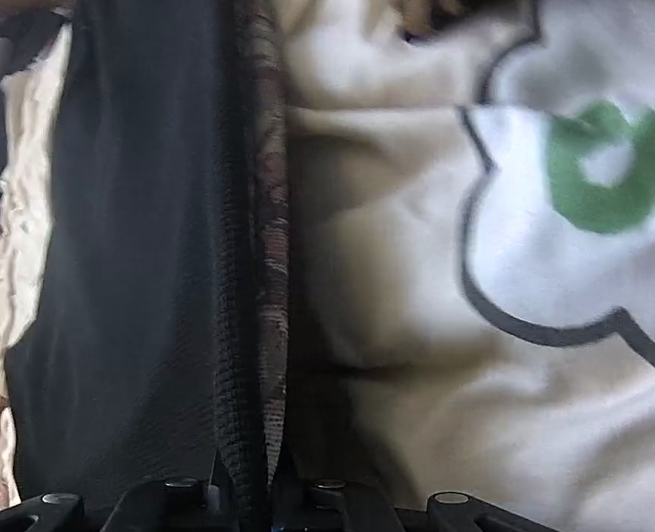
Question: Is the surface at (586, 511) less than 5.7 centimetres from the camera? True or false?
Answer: False

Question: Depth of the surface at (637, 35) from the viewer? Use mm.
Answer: 108 millimetres

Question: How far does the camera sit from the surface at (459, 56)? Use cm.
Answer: 14.5 centimetres

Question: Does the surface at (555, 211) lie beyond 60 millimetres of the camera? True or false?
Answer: True

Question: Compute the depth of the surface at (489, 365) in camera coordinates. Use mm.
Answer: 127 millimetres

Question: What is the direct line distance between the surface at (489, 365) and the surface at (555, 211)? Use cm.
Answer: 3.9 centimetres

